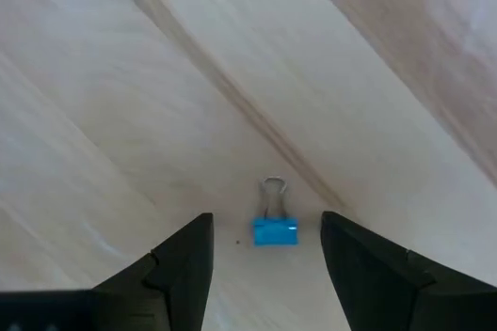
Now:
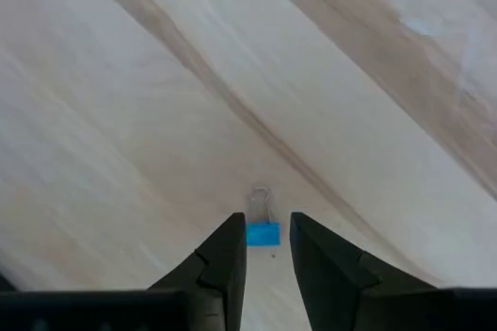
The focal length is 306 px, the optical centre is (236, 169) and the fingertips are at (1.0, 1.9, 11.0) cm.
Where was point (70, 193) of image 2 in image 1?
[4, 160]
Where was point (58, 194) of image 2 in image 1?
out of view
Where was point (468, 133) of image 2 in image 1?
[472, 108]
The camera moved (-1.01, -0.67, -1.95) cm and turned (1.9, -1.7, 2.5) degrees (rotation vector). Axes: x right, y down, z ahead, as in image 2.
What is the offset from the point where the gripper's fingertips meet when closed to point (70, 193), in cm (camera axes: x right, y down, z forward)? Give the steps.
Same point in image 1: (4, 160)
Lens distortion: small
With the camera's turn undone = (4, 160) rotated by (-1.9, 1.7, -2.5) degrees = (18, 180)
Disparity in x = 18 - 70 = -52 px
Pixels from centre = 18 - 236 = -218 px
Depth = (focal length · move right - pixels from centre · move ahead) / disparity = (306 · (-1.01) - (-218) · (-1.95)) / (-52) = (-309.06 - 425.1) / (-52) = -734.16 / (-52) = 14.1 cm
Right of the camera ≈ -7.8 cm
Down from the camera ≈ 1.1 cm
Offset = (right, down, depth) - fingertips = (-7.8, 1.1, 14.1) - (1.0, 1.9, 11.0) = (-8.8, -0.8, 3.1) cm
Between the fingers? no
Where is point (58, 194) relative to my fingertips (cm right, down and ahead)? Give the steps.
Same point in image 1: out of view, so can't triangulate
Estimated depth ≈ 13.9 cm
Right of the camera = (x - centre x) · depth / focal length = (58 - 236) · 13.9 / 306 = -8.1 cm
Down from the camera = (y - centre y) · depth / focal length = (194 - 169) · 13.9 / 306 = 1.1 cm
Offset = (right, down, depth) - fingertips = (-8.1, 1.1, 13.9) - (1.0, 1.9, 11.0) = (-9.1, -0.8, 2.9) cm
Between the fingers? no
